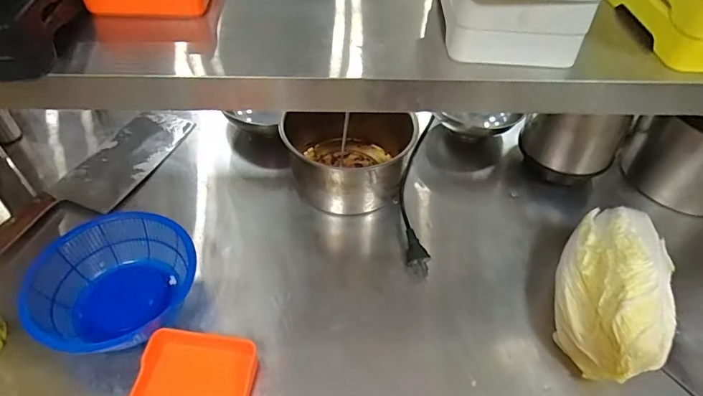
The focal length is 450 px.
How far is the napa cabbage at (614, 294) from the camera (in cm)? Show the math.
Endpoints: (616, 206), (617, 382)
Real size ≈ 21.1 cm
Size in pixels = √((617 − 616)² + (382 − 206)²) = 176 px
Distance = focal length × real size ÷ size in pixels = 450 × 21.1 ÷ 176 = 53.9 cm
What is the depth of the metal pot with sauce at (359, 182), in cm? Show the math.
Endpoints: (279, 135), (418, 135)
Real size ≈ 21.3 cm
Size in pixels = 418 − 279 = 139 px
Distance = focal length × real size ÷ size in pixels = 450 × 21.3 ÷ 139 = 69.0 cm
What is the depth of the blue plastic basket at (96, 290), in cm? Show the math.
Endpoints: (22, 281), (193, 281)
Real size ≈ 20.4 cm
Size in pixels = 193 − 22 = 171 px
Distance = focal length × real size ÷ size in pixels = 450 × 20.4 ÷ 171 = 53.7 cm
